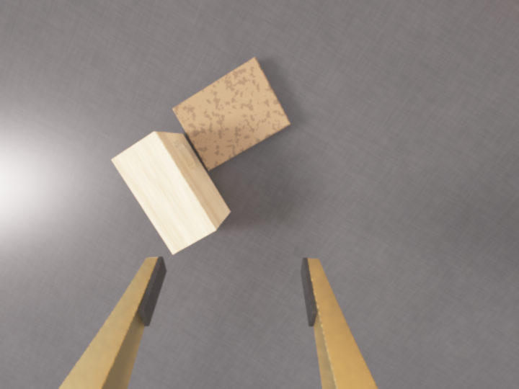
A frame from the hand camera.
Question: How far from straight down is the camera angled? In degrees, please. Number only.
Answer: 11

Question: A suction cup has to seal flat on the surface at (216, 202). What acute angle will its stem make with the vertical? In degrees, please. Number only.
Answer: 90

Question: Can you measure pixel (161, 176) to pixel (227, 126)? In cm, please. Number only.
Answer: 5.8

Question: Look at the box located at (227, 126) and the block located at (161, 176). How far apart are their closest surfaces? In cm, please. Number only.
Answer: 0.4

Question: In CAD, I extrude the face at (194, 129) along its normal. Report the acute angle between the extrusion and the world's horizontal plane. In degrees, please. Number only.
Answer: 90

